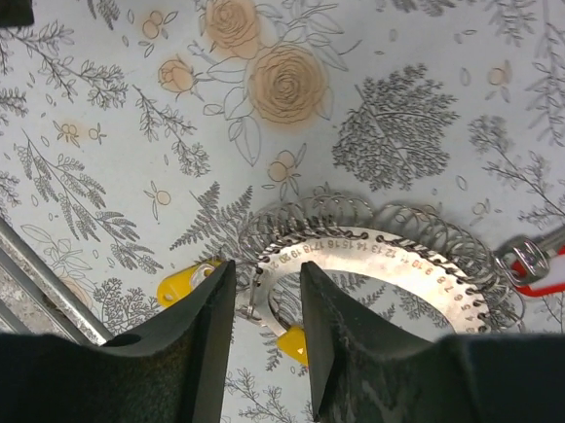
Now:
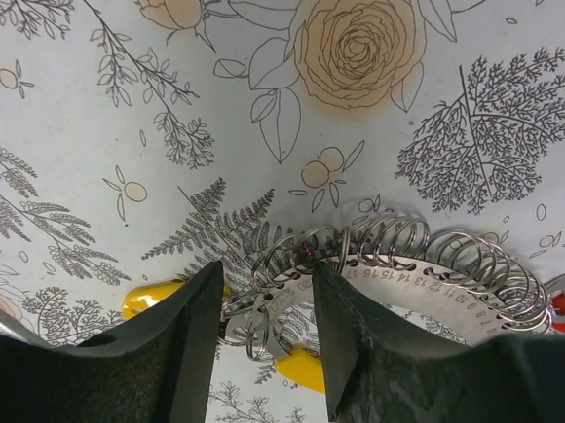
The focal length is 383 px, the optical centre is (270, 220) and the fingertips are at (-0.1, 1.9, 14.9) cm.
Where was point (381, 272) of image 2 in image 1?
[341, 242]
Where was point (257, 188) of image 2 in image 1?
[240, 186]
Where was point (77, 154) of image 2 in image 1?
[128, 175]
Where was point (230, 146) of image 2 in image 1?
[219, 158]
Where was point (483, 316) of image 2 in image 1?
[444, 282]
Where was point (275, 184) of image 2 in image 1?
[252, 182]
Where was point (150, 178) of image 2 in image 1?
[172, 187]
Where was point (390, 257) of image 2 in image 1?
[346, 228]
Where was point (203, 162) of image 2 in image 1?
[203, 172]
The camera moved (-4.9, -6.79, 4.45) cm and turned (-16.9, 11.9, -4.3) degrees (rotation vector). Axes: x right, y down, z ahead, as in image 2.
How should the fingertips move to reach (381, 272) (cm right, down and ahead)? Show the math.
Match in image 1: (341, 242)
Lens distortion: small
Without the rotation = (341, 242) rotated by (16.9, -11.9, 4.3) degrees = (263, 130)
Disparity in y = 130 - 272 = -142 px
Pixels from centre = 130 - 220 = -90 px
Depth = (focal length * move down - pixels from centre * move ahead) / disparity = (383 * (-6.79) - (-90) * 4.45) / (-142) = (-2600.57 - (-400.5)) / (-142) = -2200.07 / (-142) = 15.5 cm
Right of the camera = (x - centre x) * depth / focal length = (381 - 270) * 15.5 / 383 = 4.5 cm
Down from the camera = (y - centre y) * depth / focal length = (272 - 220) * 15.5 / 383 = 2.1 cm
Offset = (right, down, depth) - fingertips = (4.5, 2.1, 15.5) - (-0.1, 1.9, 14.9) = (4.6, 0.2, 0.6) cm
Would the fingertips close on that exact spot? maybe
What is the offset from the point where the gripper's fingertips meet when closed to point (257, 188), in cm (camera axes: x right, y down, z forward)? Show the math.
Match in image 1: (240, 186)
Lens distortion: small
Without the rotation = (240, 186) rotated by (16.9, -11.9, 4.3) degrees = (159, 55)
Disparity in y = 55 - 188 = -133 px
Pixels from centre = 55 - 220 = -165 px
Depth = (focal length * move down - pixels from centre * move ahead) / disparity = (383 * (-6.79) - (-165) * 4.45) / (-133) = (-2600.57 - (-734.25)) / (-133) = -1866.32 / (-133) = 14.0 cm
Right of the camera = (x - centre x) * depth / focal length = (257 - 270) * 14.0 / 383 = -0.5 cm
Down from the camera = (y - centre y) * depth / focal length = (188 - 220) * 14.0 / 383 = -1.2 cm
Offset = (right, down, depth) - fingertips = (-0.5, -1.2, 14.0) - (-0.1, 1.9, 14.9) = (-0.4, -3.1, -0.9) cm
Would the fingertips close on that exact spot? no
